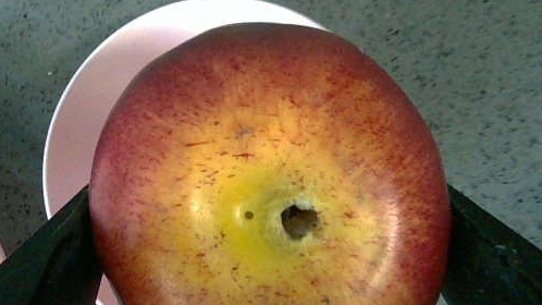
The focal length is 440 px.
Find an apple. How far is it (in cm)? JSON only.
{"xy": [269, 202], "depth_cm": 7.1}
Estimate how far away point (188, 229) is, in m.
0.071
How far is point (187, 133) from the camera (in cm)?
7.3
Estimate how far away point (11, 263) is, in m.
0.071
